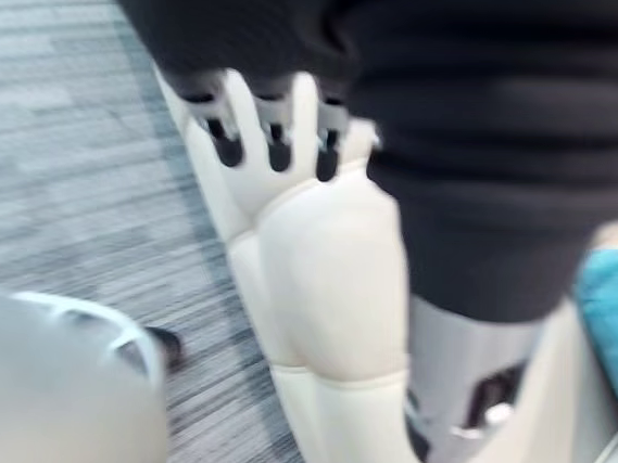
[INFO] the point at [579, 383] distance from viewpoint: 12 in
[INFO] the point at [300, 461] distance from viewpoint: 23 in
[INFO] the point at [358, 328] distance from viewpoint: 11 in
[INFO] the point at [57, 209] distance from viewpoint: 22 in
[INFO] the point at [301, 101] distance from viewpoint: 12 in
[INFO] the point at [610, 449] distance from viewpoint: 12 in
